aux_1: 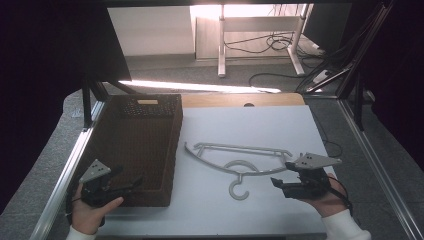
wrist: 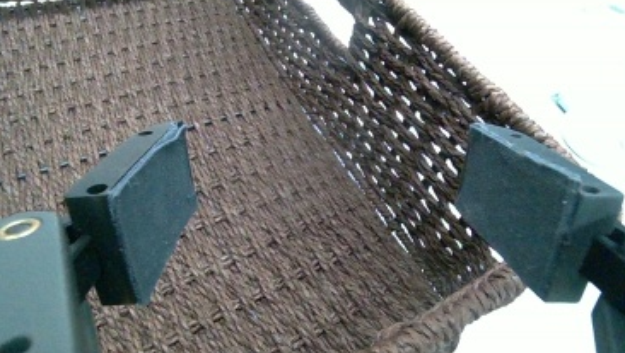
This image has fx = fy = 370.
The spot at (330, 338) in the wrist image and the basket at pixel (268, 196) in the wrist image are 9 cm apart.
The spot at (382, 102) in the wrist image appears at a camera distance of 21 cm.
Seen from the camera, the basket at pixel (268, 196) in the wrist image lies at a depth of 24 cm.
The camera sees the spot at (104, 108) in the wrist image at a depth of 26 cm.
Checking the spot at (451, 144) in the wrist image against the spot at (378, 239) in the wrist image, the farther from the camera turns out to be the spot at (378, 239) in the wrist image.
